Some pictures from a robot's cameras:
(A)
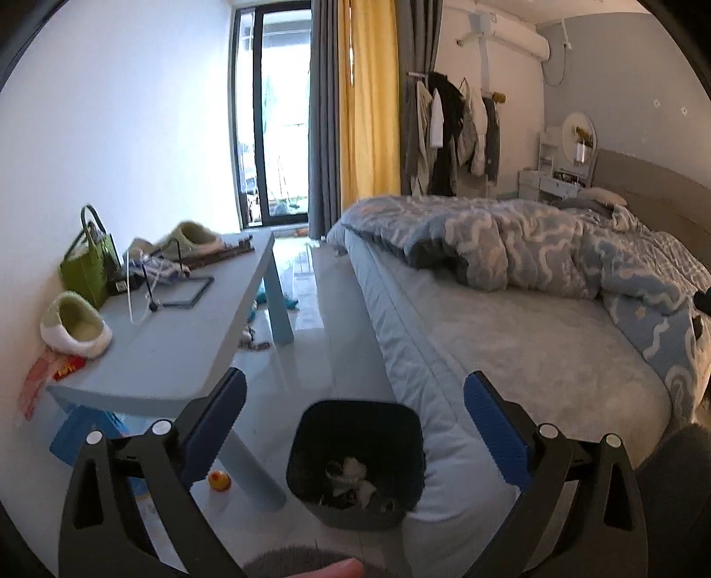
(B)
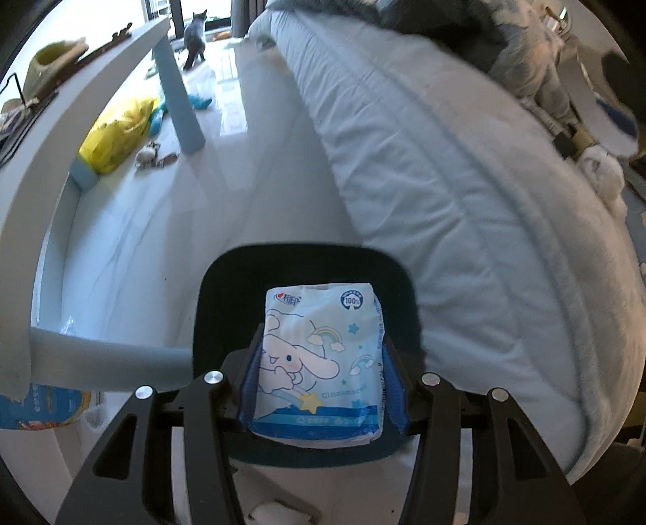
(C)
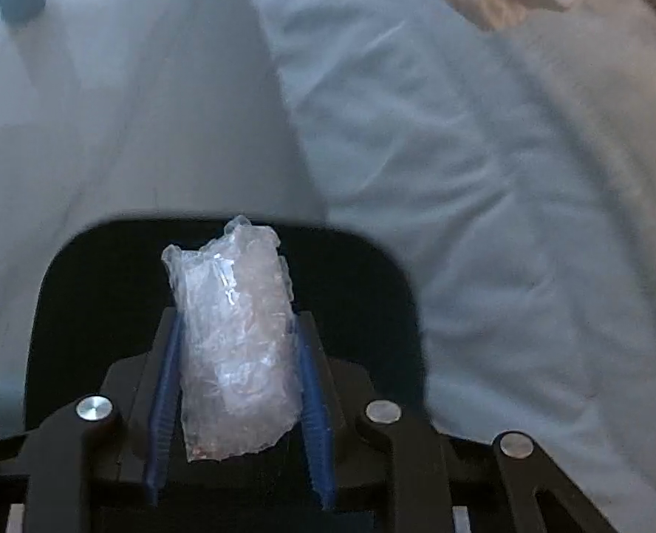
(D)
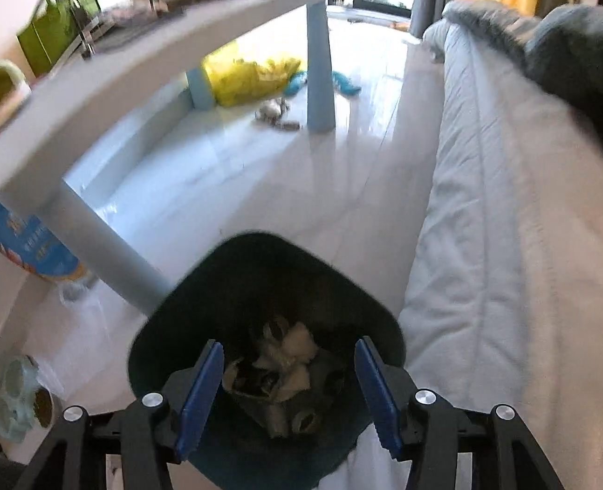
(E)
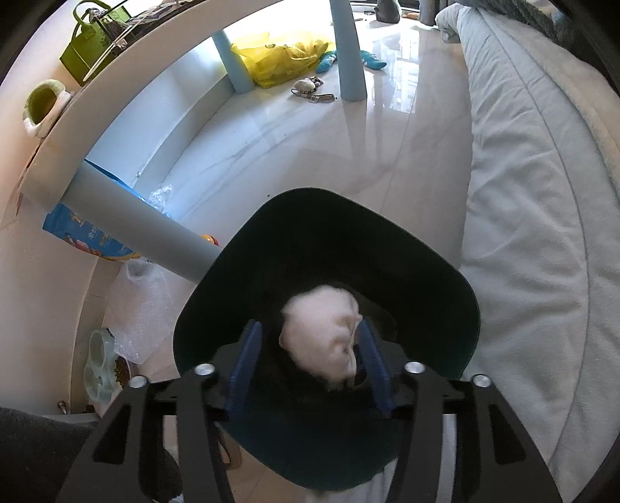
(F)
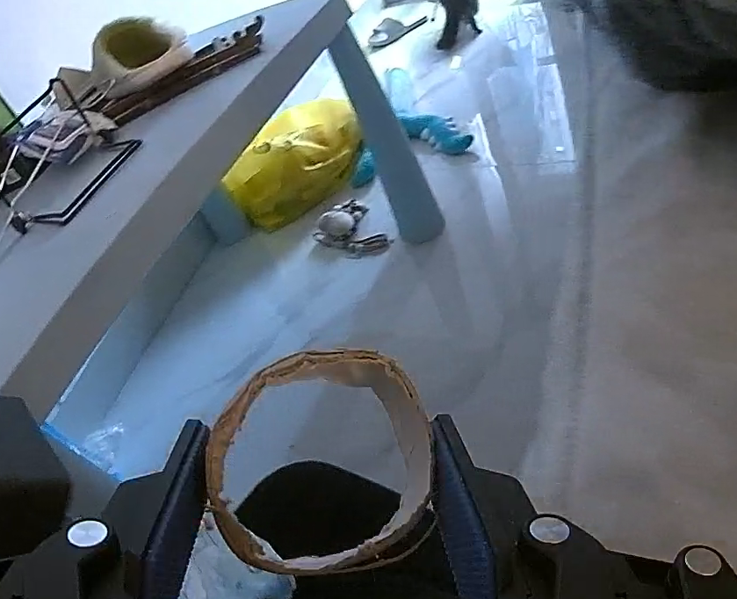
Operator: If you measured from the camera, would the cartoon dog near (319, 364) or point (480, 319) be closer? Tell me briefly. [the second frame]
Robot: Should be the cartoon dog near (319, 364).
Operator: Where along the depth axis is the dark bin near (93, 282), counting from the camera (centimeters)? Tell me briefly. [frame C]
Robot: Estimated at 22.5 cm.
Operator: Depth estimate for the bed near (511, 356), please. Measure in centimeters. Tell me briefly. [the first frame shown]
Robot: Maybe 34.2 cm.
